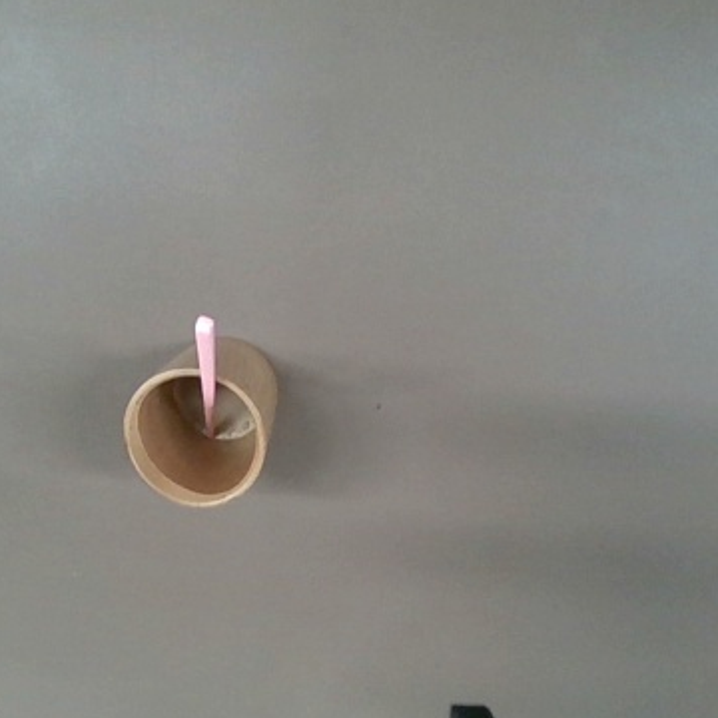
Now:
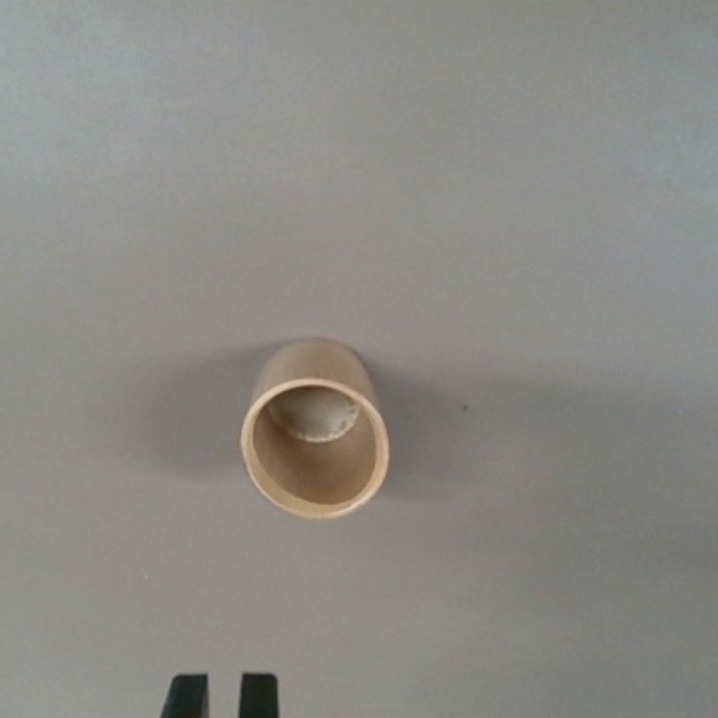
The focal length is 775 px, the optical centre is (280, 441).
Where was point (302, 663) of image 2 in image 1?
[227, 660]
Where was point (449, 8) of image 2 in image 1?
[344, 21]
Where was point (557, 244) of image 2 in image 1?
[458, 245]
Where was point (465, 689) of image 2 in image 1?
[389, 688]
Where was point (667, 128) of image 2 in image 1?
[560, 132]
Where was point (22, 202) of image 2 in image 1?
out of view
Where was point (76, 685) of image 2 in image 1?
[9, 679]
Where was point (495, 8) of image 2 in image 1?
[388, 20]
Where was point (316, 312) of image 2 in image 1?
[227, 313]
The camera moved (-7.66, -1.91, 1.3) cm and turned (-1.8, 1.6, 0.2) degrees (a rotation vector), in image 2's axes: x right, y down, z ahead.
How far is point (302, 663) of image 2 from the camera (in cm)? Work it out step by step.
In image 1: (227, 660)
Lens distortion: small
Without the rotation = (227, 660) rotated by (1.8, -1.6, -0.2) degrees = (206, 635)
Disparity in x = 206 − 302 = -96 px
Pixels from centre = 206 − 280 = -74 px
Depth = (focal length × move right − pixels from centre × move ahead) / disparity = (775 × (-7.66) − (-74) × 1.3) / (-96) = (-5936.5 − (-96.2)) / (-96) = -5840.3 / (-96) = 60.8 cm
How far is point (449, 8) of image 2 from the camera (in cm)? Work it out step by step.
In image 1: (344, 21)
Lens distortion: small
Without the rotation = (344, 21) rotated by (1.8, -1.6, -0.2) degrees = (322, -10)
Disparity in x = 322 − 449 = -127 px
Pixels from centre = 322 − 280 = 42 px
Depth = (focal length × move right − pixels from centre × move ahead) / disparity = (775 × (-7.66) − 42 × 1.3) / (-127) = (-5936.5 − 54.6) / (-127) = -5991.1 / (-127) = 47.2 cm
